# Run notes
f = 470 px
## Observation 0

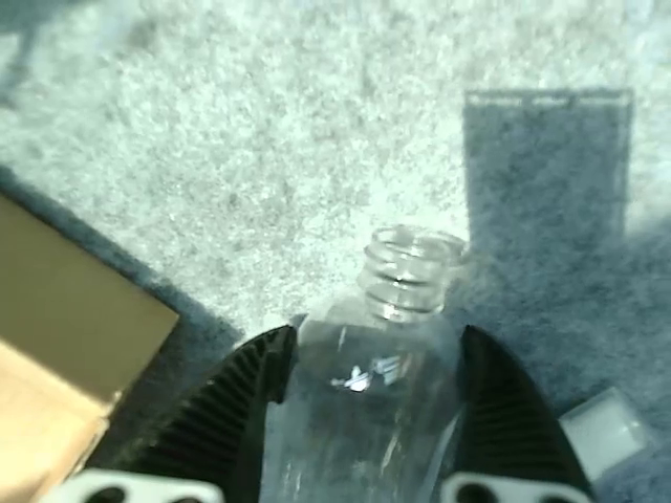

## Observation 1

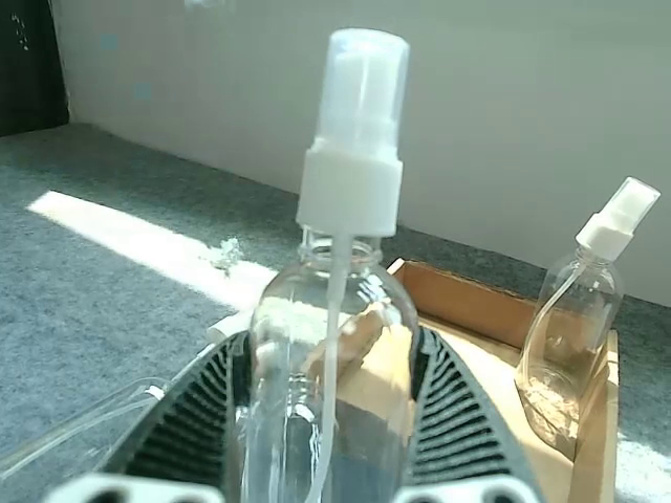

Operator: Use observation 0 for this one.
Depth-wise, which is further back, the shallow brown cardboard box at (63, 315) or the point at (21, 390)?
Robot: the point at (21, 390)
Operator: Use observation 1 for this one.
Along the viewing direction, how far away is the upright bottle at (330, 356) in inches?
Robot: 4.4 in
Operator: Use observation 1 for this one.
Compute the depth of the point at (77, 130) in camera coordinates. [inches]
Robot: 26.1 in
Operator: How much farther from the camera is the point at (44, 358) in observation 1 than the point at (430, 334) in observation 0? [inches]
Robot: 6.8 in
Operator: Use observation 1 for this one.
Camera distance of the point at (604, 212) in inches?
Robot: 10.0 in
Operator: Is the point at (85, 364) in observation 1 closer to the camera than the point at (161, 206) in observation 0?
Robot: no
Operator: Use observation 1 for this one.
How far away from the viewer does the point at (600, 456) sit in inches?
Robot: 8.9 in
